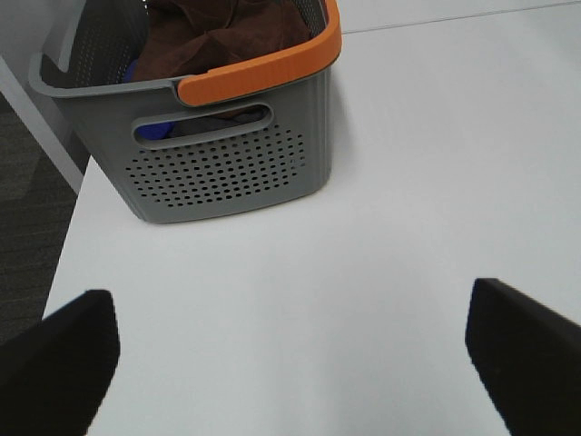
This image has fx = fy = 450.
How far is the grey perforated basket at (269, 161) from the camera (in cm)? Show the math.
True span: about 29.4 cm
Opposite edges: (30, 69), (328, 177)
Apparent span = sqrt((328 - 30)^2 + (177 - 69)^2) = 317 px
Distance from the camera = focal length * true span / apparent span = 450 * 29.4 / 317 = 41.7 cm
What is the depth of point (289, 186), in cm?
47.6
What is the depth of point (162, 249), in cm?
48.1
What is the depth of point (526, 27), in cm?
66.9
